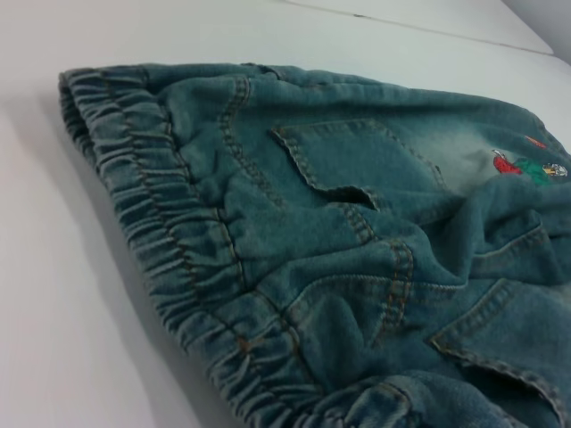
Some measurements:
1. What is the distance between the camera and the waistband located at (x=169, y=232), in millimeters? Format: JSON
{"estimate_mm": 254}
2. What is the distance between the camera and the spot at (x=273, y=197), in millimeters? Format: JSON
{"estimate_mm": 300}
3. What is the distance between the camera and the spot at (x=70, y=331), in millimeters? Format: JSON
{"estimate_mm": 211}
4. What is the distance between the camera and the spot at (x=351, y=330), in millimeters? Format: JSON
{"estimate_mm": 249}
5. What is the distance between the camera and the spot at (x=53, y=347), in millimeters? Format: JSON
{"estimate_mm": 204}
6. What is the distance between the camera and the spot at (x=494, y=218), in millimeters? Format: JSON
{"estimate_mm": 363}
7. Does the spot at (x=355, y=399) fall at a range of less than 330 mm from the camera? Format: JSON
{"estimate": true}
